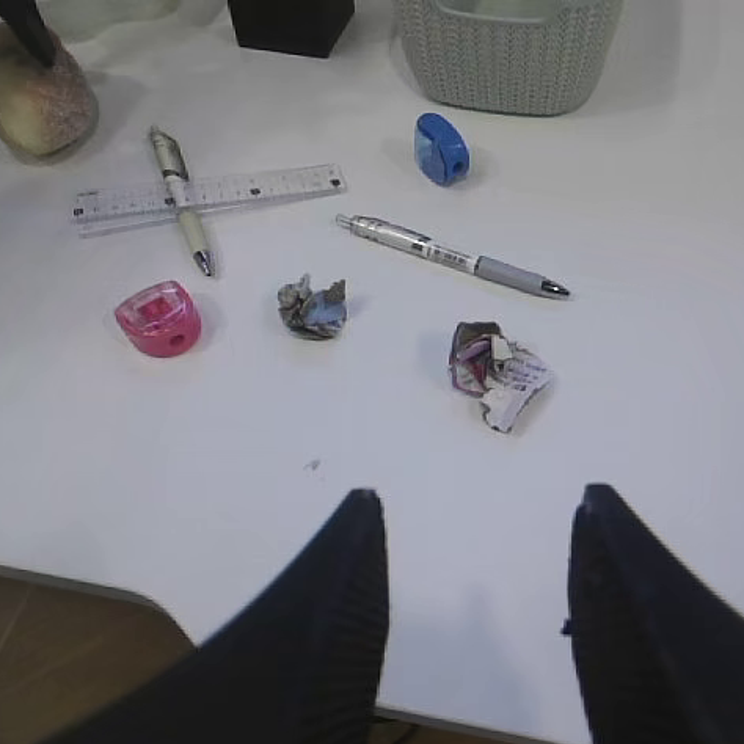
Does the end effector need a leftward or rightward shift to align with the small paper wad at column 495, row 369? right
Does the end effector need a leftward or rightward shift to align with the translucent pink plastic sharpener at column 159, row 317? left
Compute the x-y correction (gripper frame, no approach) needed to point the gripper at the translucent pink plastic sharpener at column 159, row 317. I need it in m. 0.161 metres left and 0.082 metres down
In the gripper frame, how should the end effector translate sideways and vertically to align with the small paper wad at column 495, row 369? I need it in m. 0.015 metres right and 0.098 metres down
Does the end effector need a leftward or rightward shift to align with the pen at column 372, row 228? left
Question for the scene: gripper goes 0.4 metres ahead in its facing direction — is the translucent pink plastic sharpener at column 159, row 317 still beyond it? no
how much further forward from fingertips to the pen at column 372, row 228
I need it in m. about 0.349 metres
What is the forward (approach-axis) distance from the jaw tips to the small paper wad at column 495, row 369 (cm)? about 24.8 centimetres
